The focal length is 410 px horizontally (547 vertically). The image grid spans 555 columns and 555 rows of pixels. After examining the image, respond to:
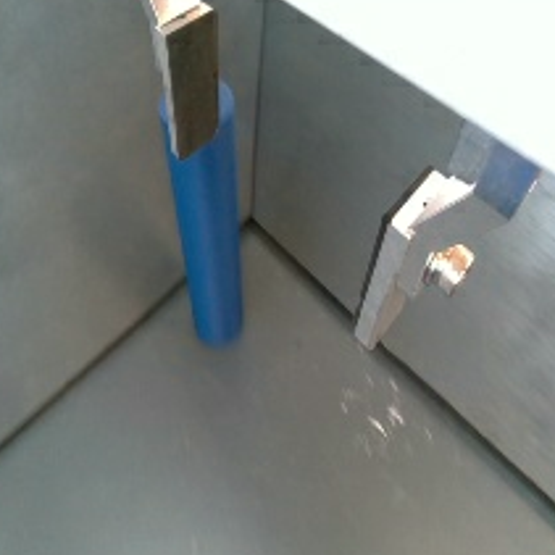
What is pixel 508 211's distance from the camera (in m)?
0.089

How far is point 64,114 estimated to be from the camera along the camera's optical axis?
294 mm

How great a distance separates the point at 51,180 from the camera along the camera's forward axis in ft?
0.947

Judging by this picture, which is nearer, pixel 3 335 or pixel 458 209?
pixel 458 209

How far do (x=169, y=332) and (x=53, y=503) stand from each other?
12.3 cm

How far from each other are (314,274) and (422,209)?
0.246 m

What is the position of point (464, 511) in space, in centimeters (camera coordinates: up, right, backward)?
(-11.3, 12.0, -26.7)

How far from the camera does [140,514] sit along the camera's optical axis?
25.7cm

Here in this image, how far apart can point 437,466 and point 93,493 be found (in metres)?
0.232

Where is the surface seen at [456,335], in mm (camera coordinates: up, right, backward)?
(-30, 123, -293)

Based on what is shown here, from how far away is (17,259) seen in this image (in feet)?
0.904

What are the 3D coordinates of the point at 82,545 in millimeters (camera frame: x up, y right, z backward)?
(-128, -123, -246)

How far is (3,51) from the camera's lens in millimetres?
273

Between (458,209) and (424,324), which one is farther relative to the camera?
(424,324)

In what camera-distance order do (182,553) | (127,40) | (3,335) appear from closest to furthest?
1. (182,553)
2. (3,335)
3. (127,40)

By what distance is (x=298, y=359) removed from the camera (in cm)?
32.0

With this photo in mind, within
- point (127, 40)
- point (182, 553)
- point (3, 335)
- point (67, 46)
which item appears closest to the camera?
point (182, 553)

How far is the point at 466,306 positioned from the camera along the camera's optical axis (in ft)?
0.955

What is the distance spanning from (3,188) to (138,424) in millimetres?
155

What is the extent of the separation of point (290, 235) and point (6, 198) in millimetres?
218

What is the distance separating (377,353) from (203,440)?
0.463ft

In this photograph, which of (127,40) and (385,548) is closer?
(385,548)

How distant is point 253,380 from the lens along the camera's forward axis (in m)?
0.309
